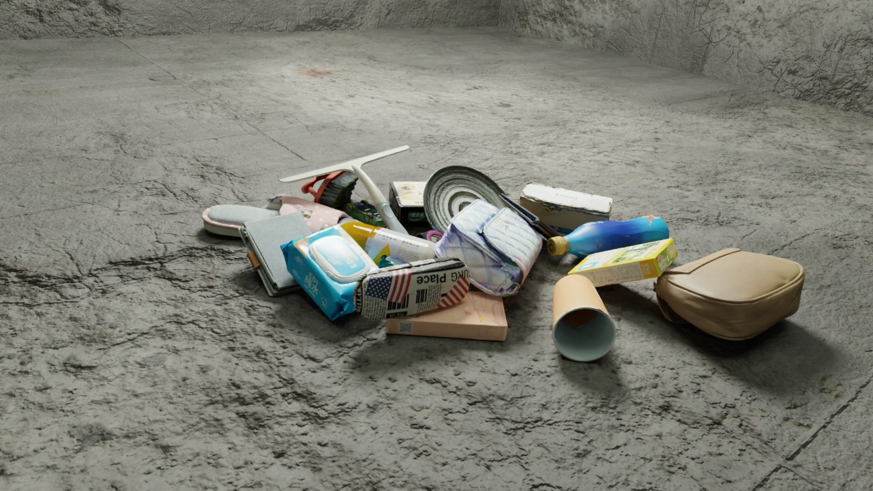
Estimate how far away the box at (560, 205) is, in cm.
115.7
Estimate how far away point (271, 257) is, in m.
0.90
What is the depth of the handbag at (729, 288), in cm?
89.0
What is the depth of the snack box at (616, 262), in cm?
93.6
